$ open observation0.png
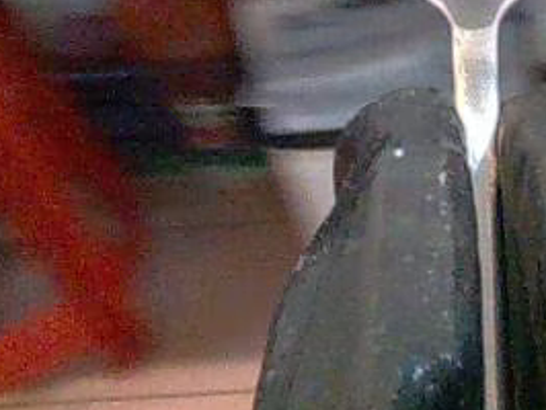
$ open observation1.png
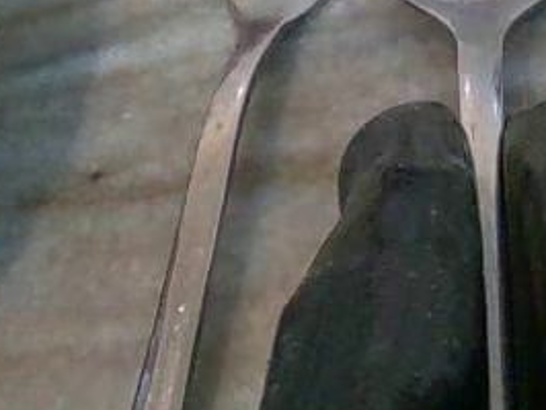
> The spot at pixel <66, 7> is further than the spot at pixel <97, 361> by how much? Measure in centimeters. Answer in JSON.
{"answer_cm": 4.1}
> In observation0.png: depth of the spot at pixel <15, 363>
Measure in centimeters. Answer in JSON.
{"answer_cm": 104.4}
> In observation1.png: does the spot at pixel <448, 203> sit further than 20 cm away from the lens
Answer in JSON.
{"answer": false}
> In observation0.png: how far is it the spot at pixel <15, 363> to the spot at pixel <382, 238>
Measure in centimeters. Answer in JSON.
{"answer_cm": 103.7}
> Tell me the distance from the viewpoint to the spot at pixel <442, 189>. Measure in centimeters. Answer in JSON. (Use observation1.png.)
{"answer_cm": 8.0}
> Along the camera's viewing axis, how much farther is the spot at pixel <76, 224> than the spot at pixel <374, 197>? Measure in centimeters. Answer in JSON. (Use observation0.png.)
{"answer_cm": 92.5}
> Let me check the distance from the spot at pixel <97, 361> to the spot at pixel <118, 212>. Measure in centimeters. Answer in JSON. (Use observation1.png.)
{"answer_cm": 2.1}
